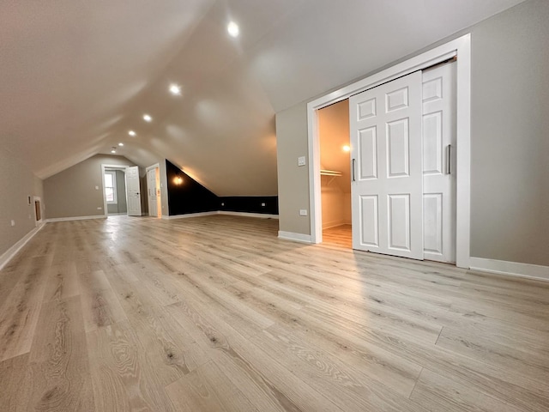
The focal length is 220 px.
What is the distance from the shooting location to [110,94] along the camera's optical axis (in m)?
3.51

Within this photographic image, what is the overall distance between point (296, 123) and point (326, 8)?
1.40 meters

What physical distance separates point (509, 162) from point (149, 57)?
407 centimetres

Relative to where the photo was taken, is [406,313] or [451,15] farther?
[451,15]

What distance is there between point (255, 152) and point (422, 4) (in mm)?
3550

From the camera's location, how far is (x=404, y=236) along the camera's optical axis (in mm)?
2420

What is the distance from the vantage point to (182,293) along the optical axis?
1.71 m

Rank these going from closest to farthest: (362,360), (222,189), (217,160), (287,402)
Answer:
1. (287,402)
2. (362,360)
3. (217,160)
4. (222,189)

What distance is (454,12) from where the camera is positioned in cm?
185

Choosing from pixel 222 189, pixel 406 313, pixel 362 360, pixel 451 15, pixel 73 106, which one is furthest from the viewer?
pixel 222 189

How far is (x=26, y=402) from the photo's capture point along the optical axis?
2.62 feet

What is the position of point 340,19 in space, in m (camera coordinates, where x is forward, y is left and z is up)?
(2.17, -0.65, 1.81)

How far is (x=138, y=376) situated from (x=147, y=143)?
7.68 metres

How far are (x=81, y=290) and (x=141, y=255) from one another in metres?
1.08

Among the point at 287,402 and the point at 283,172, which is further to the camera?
the point at 283,172

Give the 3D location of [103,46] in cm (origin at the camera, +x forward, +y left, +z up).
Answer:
(223, 171, 159)

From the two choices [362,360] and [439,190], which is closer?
[362,360]

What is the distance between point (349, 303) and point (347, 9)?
8.39ft

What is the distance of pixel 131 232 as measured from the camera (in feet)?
16.3

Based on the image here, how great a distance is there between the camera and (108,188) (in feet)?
35.6

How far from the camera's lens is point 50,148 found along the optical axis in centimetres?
454

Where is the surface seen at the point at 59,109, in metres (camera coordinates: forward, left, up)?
(3.04, 2.93, 1.31)

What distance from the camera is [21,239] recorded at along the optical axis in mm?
3912
